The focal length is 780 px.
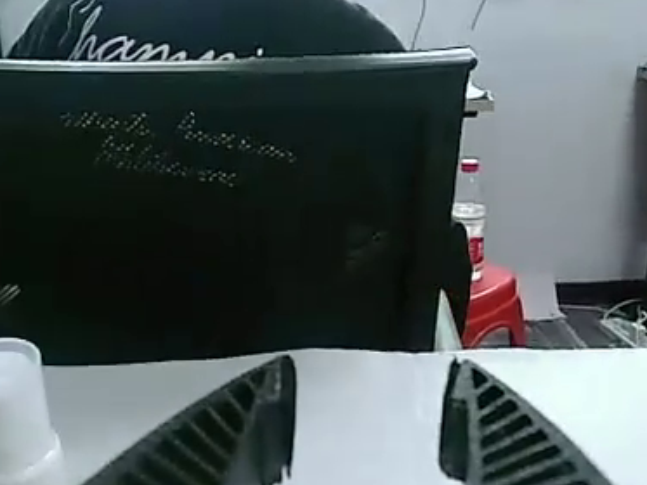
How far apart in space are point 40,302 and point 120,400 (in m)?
0.216

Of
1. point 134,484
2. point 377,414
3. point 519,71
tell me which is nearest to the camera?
point 134,484

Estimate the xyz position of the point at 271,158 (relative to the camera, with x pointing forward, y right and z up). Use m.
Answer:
(0.569, -0.038, 0.061)

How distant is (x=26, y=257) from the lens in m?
0.614

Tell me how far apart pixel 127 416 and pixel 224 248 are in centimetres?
20.6

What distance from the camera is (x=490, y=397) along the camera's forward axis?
120 mm

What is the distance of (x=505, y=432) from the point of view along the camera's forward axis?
0.109 meters

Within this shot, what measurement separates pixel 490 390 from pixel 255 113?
0.445 meters

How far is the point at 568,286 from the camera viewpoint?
220.8 cm

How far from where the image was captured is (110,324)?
2.097ft

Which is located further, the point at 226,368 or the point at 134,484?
the point at 226,368

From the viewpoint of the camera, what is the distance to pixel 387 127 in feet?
1.815

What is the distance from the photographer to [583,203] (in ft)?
7.109

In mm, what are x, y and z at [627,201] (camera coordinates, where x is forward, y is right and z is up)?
(2169, 848, 114)

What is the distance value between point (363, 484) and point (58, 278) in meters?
0.345

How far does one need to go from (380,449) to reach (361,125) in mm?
243

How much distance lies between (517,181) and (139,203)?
1713 mm

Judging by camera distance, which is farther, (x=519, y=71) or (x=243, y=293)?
(x=519, y=71)

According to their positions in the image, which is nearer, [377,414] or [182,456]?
[182,456]

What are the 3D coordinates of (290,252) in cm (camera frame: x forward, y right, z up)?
(61.8, -2.6, -0.8)

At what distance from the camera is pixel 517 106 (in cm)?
209.8

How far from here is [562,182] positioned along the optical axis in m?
2.150

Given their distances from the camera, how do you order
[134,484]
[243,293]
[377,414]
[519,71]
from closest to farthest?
[134,484], [377,414], [243,293], [519,71]
